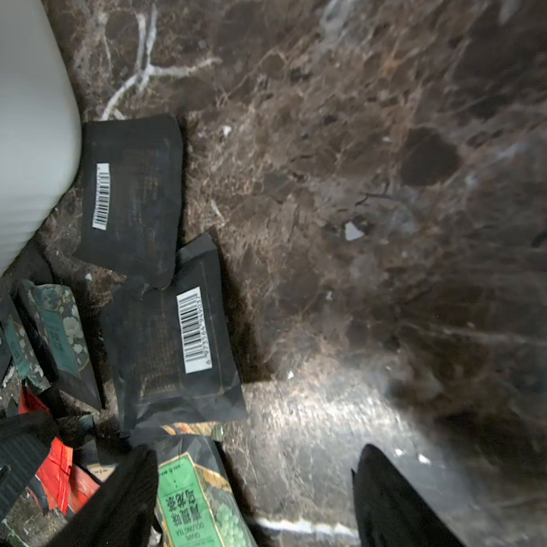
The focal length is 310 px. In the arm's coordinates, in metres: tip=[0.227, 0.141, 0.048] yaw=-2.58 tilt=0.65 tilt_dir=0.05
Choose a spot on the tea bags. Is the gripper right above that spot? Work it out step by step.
Tea bags: at (167, 342)
Spot straight below the gripper: (307, 395)
Error right in the image ~ -0.072 m
Error up in the image ~ 0.010 m
Image right, in the arm's axes = (cos(yaw), sin(yaw)) = (cos(-2.58), sin(-2.58)) = (-0.846, -0.533)
Image up, in the arm's axes = (-sin(yaw), cos(yaw)) = (0.533, -0.846)
Move = error right * image right + error up * image up = -0.072 * (-0.846, -0.533) + 0.010 * (0.533, -0.846) = (0.066, 0.030) m
Goal = tip + move = (0.227, 0.141) + (0.066, 0.030) = (0.293, 0.171) m
Length of the move = sqrt(0.066**2 + 0.030**2) = 0.072 m
Lined up (within 0.02 m)? 0.072 >= 0.02, so no
